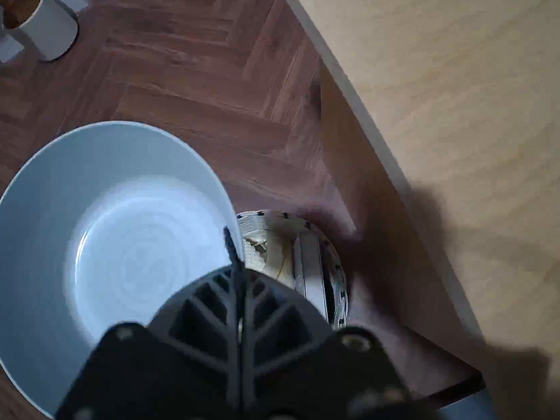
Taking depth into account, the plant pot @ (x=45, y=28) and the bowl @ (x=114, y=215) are 51.9in apart.
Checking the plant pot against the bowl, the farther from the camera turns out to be the plant pot.
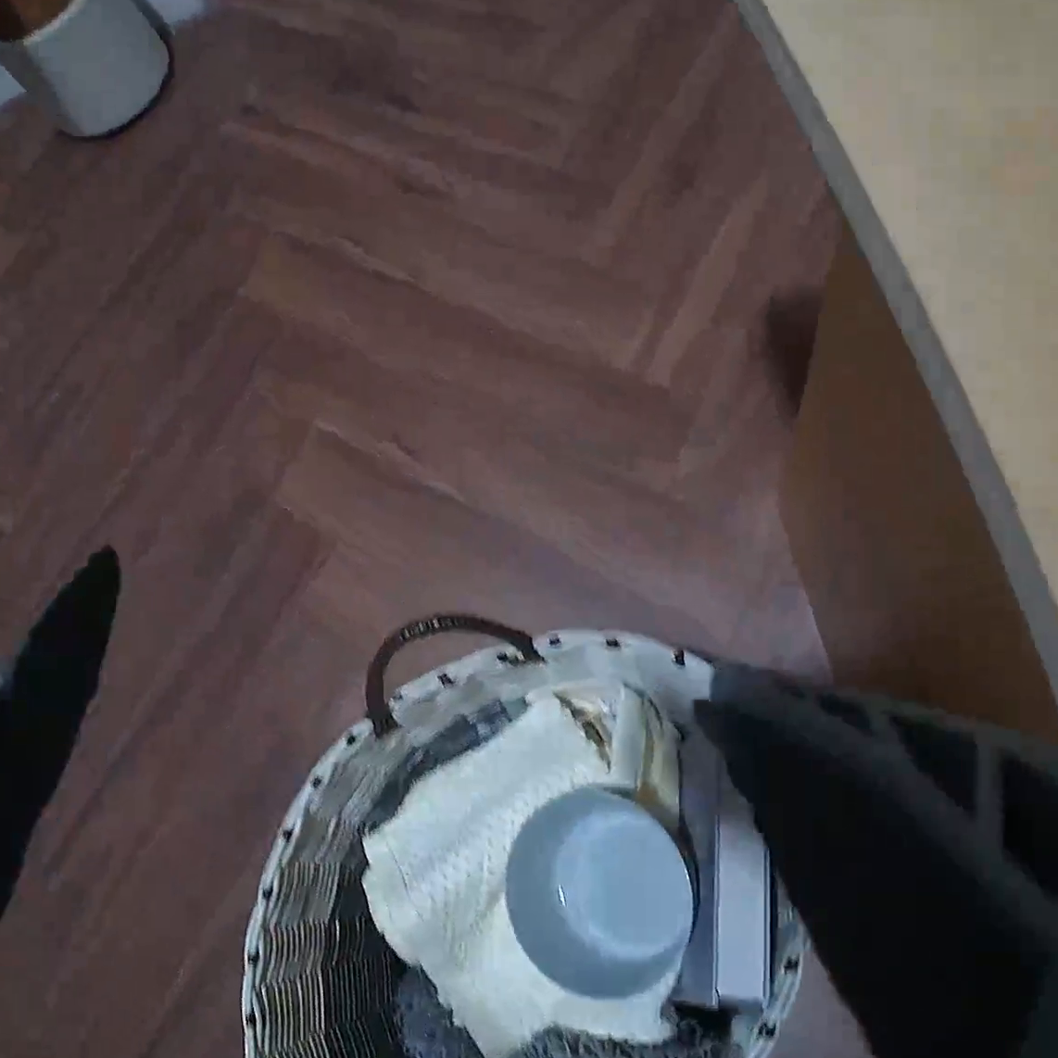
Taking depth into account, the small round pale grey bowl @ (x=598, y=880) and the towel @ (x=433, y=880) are 4.1in apart.
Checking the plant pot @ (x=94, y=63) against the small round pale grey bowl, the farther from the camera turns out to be the plant pot.
